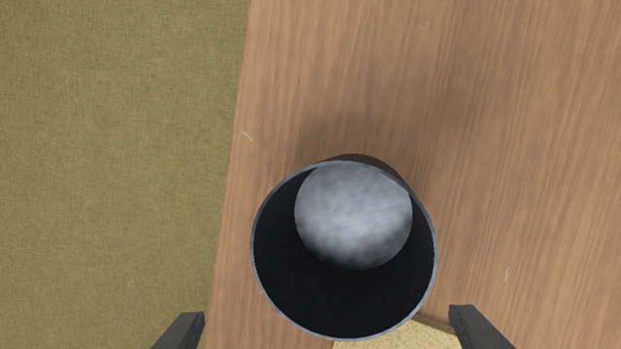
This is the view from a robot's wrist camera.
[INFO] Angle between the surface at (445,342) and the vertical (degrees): 90 deg
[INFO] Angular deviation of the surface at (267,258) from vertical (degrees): 3 deg
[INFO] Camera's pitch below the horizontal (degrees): 77 deg
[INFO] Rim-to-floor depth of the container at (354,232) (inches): 3 inches
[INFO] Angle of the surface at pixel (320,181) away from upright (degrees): 90 deg
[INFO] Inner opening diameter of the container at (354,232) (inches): 3 inches
